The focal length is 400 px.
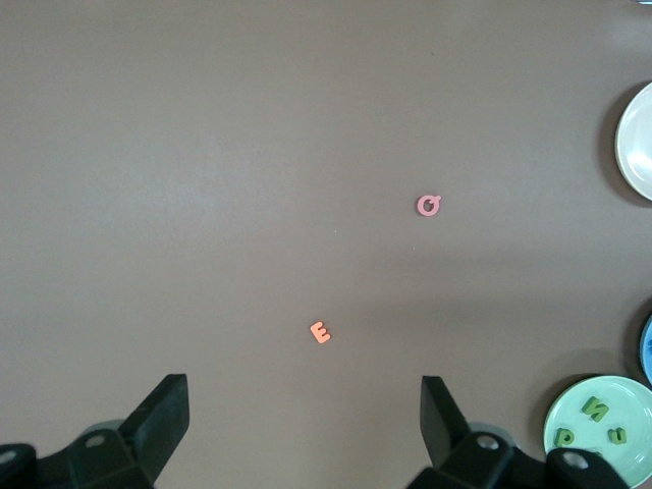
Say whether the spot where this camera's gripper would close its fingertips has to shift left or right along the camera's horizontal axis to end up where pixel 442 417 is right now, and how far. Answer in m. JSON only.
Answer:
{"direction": "right", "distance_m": 0.045}

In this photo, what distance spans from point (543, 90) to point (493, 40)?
0.109m

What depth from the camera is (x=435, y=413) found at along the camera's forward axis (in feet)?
0.416

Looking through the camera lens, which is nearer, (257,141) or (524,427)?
(257,141)

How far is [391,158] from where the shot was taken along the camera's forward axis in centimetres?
61.3

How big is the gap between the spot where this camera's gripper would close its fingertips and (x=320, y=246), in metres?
0.462

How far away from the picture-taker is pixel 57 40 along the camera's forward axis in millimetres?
593

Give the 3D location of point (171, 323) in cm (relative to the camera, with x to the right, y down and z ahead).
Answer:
(-25.2, 11.9, 62.9)

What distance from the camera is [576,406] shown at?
0.642 m

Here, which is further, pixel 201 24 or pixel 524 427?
pixel 524 427

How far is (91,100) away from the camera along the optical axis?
60.0cm

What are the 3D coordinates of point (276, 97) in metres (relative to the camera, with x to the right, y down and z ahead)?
(-0.081, -0.232, 0.603)

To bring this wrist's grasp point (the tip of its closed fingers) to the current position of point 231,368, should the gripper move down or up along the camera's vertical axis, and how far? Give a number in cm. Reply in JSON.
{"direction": "down", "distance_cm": 13.1}

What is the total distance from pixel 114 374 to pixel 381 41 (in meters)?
0.674

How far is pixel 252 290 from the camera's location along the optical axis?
2.055 ft

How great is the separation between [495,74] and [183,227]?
53.9 cm

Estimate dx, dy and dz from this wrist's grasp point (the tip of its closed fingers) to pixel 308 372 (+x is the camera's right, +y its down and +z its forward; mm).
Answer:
(-24, 137, 473)

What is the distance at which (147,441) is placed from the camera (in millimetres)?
118

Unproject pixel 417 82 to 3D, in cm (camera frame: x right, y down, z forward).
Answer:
(13.5, -25.6, 60.4)

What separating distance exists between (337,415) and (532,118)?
0.564 m

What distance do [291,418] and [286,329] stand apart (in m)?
0.148

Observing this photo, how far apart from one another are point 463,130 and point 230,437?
0.617 m

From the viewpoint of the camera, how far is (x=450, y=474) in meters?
0.088

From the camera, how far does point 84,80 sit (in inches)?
23.52
